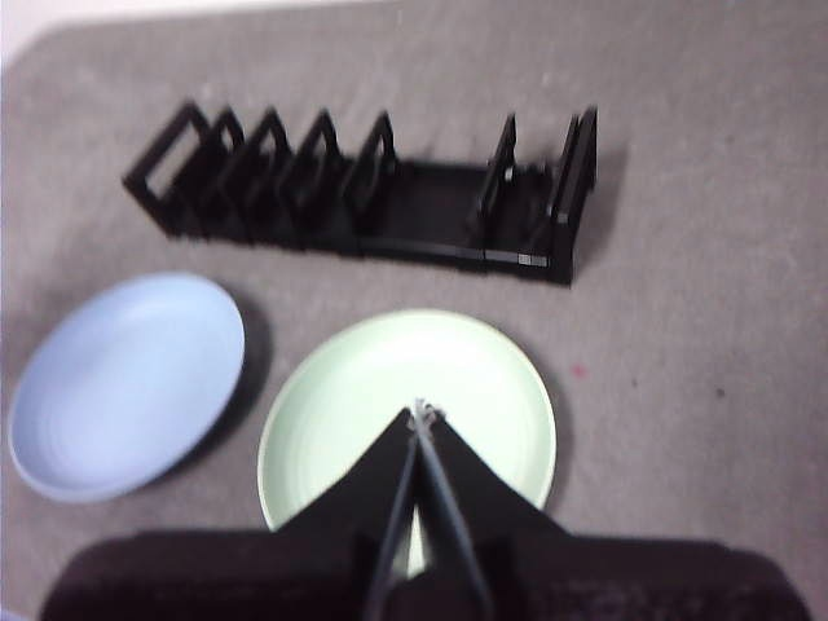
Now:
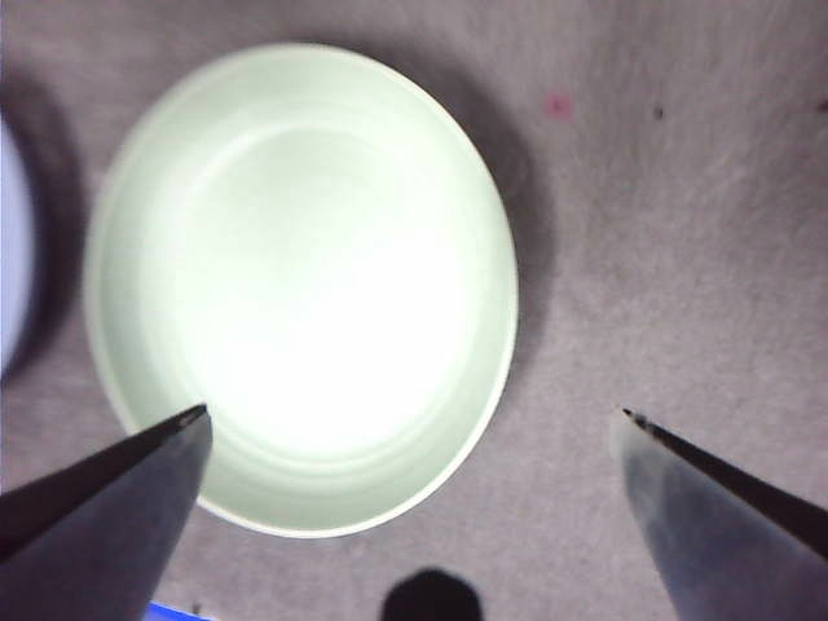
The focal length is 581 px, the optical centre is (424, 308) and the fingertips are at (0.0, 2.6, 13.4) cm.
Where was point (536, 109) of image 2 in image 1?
[568, 371]
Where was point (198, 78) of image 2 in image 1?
[371, 322]
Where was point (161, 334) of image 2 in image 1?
[295, 459]
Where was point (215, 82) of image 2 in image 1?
[383, 324]
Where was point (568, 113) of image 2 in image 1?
[585, 376]
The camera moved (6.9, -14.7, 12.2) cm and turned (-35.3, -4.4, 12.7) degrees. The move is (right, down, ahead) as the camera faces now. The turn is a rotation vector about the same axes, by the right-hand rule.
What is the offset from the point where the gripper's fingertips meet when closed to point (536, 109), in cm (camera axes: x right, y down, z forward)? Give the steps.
In image 1: (568, 371)
Lens distortion: small
With the camera's turn undone = (568, 371) rotated by (35.3, 4.4, -12.7) degrees = (612, -65)
Parallax in y = -65 - 109 = -174 px
Pixels from centre = -65 - 308 = -373 px
Depth = (focal length * move down - pixels from centre * move ahead) / parallax = (581 * (-14.7) - (-373) * 12.2) / (-174) = (-8540.7 - (-4550.6)) / (-174) = -3990.1 / (-174) = 22.9 cm
Right of the camera = (x - centre x) * depth / focal length = (536 - 424) * 22.9 / 581 = 4.4 cm
Down from the camera = (y - centre y) * depth / focal length = (109 - 308) * 22.9 / 581 = -7.8 cm
Offset = (right, down, depth) - fingertips = (4.4, -7.8, 22.9) - (0.0, 2.6, 13.4) = (4.4, -10.4, 9.5) cm
Between the fingers? no
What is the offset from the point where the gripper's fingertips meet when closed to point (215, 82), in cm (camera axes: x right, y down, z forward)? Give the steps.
In image 1: (383, 324)
Lens distortion: small
With the camera's turn undone = (383, 324) rotated by (35.3, 4.4, -12.7) degrees = (385, -70)
Parallax in x = 385 - 215 = 170 px
Pixels from centre = 385 - 424 = -39 px
Depth = (focal length * move right - pixels from centre * move ahead) / parallax = (581 * 6.9 - (-39) * 12.2) / 170 = (4008.9 - (-475.8)) / 170 = 4484.7 / 170 = 26.4 cm
Right of the camera = (x - centre x) * depth / focal length = (215 - 424) * 26.4 / 581 = -9.5 cm
Down from the camera = (y - centre y) * depth / focal length = (82 - 308) * 26.4 / 581 = -10.3 cm
Offset = (right, down, depth) - fingertips = (-9.5, -10.3, 26.4) - (0.0, 2.6, 13.4) = (-9.5, -12.9, 13.0) cm
Between the fingers? no
